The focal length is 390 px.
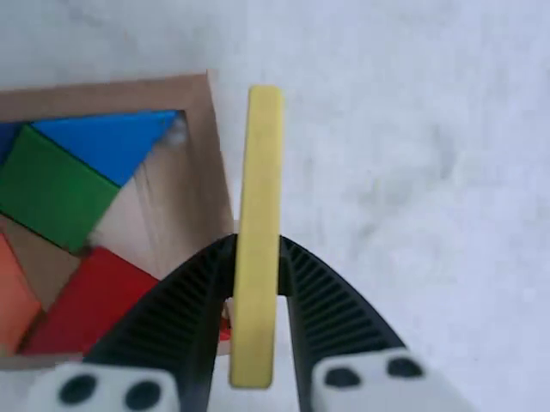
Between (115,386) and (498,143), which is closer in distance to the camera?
(115,386)

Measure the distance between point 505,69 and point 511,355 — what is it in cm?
13.2

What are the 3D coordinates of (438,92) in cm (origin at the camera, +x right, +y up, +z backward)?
(5.7, 3.7, -13.4)

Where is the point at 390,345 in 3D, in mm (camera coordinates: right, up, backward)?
(26, -32, -86)

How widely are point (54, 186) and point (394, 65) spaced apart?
130 millimetres

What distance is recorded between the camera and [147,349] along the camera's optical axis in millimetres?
84

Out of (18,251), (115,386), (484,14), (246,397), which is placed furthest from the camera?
(246,397)

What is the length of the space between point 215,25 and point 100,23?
0.134ft

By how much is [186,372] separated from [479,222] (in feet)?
0.410

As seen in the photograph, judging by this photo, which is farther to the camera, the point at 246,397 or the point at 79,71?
the point at 246,397

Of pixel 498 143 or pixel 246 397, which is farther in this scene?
pixel 246 397

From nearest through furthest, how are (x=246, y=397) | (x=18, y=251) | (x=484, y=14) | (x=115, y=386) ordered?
(x=115, y=386) < (x=484, y=14) < (x=18, y=251) < (x=246, y=397)

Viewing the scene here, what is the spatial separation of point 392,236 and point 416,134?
0.042 meters

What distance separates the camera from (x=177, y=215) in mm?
159

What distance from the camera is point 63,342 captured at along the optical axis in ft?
0.592

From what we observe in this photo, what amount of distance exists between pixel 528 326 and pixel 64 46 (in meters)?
0.220

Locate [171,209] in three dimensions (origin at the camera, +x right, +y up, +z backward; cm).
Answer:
(-4.0, -0.4, -15.8)

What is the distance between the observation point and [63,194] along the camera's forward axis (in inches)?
5.86

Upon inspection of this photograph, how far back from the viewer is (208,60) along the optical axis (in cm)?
13.4

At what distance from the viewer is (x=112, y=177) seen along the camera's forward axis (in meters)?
0.147

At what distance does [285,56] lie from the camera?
0.130m

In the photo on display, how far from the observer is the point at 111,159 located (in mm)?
144

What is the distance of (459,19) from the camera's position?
124mm
